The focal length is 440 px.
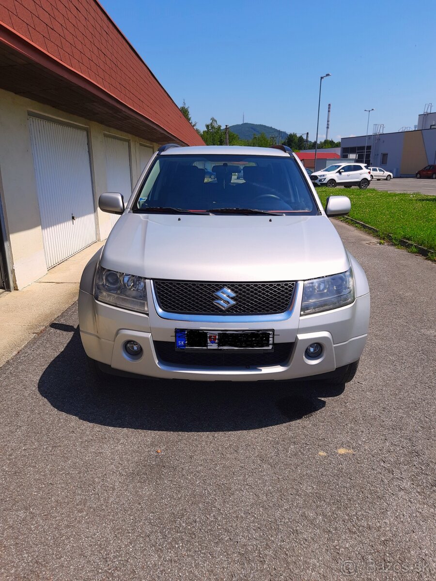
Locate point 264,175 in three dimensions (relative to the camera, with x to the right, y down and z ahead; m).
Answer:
(0.44, -1.09, 4.15)

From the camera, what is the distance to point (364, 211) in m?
16.3

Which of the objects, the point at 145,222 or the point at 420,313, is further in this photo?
the point at 420,313

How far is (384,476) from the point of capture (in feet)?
8.19

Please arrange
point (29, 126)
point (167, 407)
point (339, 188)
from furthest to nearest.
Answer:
point (339, 188) > point (29, 126) > point (167, 407)

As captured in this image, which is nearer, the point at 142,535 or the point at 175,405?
the point at 142,535

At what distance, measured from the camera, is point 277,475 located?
249 cm

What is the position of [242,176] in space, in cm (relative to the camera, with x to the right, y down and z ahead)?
(23, -106, 409)

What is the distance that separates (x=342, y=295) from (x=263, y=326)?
2.00 feet

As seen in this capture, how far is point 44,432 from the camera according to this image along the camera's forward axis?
2871mm

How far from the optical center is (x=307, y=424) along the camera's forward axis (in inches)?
119

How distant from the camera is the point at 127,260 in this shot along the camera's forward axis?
2.87 metres

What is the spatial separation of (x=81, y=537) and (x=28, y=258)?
506 cm

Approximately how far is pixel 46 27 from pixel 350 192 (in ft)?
81.4

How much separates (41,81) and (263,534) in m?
5.51

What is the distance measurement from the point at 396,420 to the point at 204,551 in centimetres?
174

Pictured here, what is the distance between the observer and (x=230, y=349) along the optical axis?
8.83 feet

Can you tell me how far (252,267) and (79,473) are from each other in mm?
1572

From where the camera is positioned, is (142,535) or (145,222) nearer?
(142,535)

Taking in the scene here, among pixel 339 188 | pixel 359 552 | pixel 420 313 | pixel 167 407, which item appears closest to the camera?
pixel 359 552

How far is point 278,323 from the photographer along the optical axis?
2686mm

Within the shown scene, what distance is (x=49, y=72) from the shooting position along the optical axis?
16.0 ft

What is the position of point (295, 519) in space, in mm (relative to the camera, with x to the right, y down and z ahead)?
(385, 1135, 2174)
